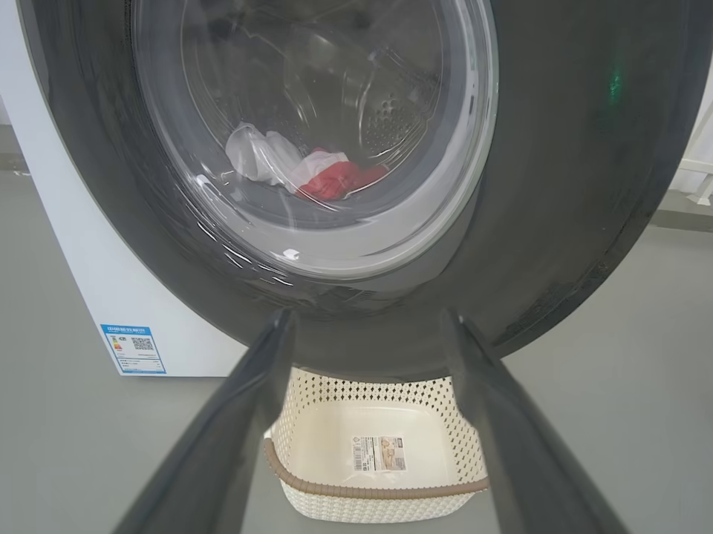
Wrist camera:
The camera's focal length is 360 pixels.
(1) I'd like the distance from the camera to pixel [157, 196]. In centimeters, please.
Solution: 38.7 centimeters
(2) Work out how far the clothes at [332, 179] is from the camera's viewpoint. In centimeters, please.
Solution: 49.5 centimeters
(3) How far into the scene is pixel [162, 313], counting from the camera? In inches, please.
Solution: 20.1 inches
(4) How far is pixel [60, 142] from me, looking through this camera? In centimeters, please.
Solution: 35.0 centimeters
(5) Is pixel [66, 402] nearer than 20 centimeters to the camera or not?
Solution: no
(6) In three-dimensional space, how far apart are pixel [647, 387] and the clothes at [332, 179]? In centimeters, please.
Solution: 76.2 centimeters
